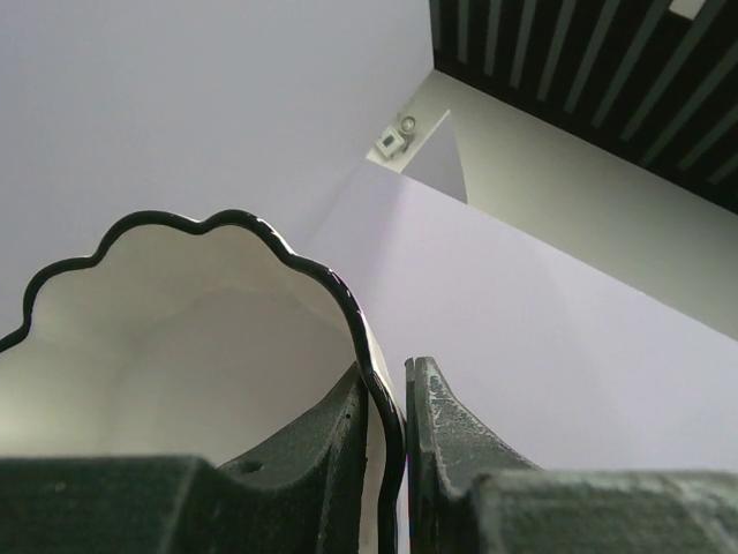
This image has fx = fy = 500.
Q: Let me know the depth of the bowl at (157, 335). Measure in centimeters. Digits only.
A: 18.6
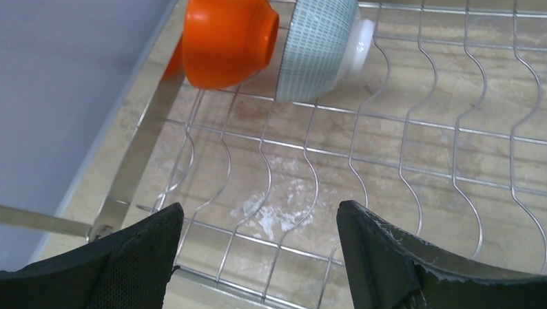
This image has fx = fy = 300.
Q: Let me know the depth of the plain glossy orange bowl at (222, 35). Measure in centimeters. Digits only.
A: 21.6
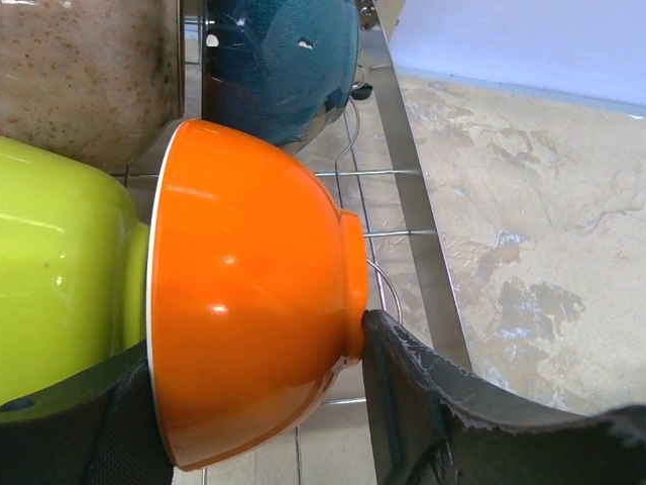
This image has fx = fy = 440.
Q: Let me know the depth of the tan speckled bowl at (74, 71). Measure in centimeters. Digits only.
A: 14.6
